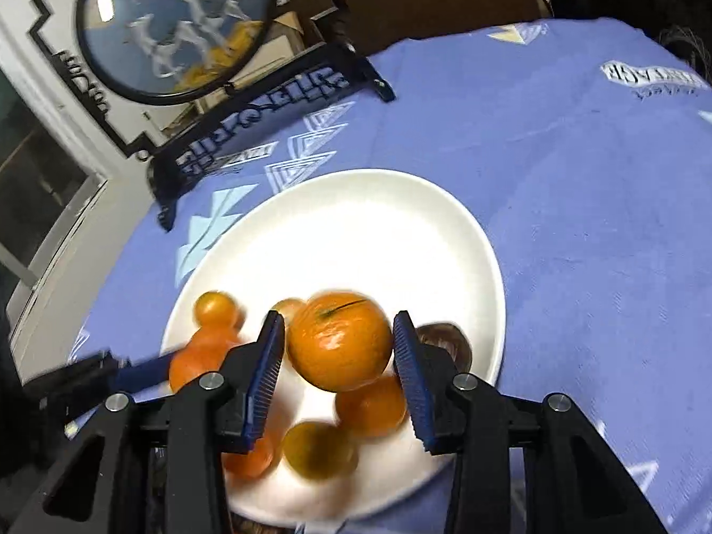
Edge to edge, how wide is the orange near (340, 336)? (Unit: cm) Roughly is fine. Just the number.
4
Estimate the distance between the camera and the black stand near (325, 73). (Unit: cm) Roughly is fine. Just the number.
44
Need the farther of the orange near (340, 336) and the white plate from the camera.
white plate
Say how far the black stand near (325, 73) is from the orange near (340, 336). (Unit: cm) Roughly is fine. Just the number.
43
